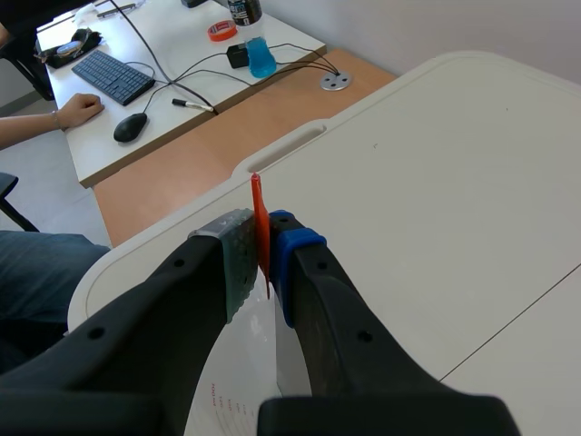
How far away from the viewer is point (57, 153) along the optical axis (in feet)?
7.435

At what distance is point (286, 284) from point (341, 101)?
73.8cm

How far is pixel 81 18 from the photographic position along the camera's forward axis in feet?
4.803

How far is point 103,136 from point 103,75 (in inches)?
12.19

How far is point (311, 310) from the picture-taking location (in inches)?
3.26

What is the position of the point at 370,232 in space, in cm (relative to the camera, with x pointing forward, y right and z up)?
(31.4, 6.6, -1.5)

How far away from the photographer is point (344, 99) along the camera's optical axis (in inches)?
30.84

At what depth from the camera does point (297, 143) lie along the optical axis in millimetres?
414

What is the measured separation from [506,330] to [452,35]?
56.0cm

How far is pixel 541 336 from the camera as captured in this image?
0.236 metres

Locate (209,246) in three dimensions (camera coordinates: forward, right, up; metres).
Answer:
(0.099, -0.024, -0.008)

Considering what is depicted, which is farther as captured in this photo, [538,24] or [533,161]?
[538,24]

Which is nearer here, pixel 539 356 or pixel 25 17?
pixel 539 356

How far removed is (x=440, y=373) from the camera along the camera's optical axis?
236 millimetres

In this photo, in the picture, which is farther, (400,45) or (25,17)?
(25,17)

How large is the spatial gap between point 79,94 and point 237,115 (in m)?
0.481

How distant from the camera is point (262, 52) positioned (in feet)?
2.852
